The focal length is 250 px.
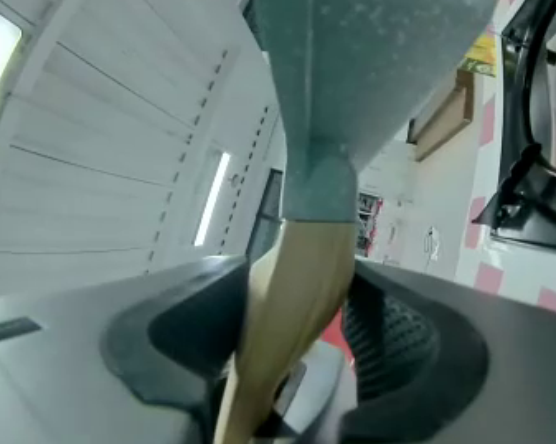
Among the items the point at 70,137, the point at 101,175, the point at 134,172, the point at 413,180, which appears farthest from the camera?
the point at 413,180

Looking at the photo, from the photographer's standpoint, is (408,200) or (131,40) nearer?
(131,40)

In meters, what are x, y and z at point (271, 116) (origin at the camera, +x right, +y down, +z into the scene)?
(-0.151, -1.991, 4.470)

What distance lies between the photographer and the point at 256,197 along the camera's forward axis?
508.7 centimetres

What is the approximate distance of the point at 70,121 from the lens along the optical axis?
4.715 feet

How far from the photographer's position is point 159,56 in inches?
72.64

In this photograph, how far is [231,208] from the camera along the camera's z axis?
457.4 centimetres

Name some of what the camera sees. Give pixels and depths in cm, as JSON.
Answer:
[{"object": "handle", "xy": [284, 316], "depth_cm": 8.6}]

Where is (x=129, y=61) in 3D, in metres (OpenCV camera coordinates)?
(-1.274, -1.215, 1.616)

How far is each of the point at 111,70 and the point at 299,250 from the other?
225.0 centimetres

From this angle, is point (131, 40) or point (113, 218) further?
point (113, 218)

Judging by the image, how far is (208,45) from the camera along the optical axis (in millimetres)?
2319

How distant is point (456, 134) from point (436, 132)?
425 millimetres

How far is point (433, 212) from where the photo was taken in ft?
8.51

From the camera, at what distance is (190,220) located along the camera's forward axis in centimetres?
330.4

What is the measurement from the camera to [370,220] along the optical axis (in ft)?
14.17

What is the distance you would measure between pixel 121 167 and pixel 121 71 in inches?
32.95

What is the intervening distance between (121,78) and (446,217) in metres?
3.21
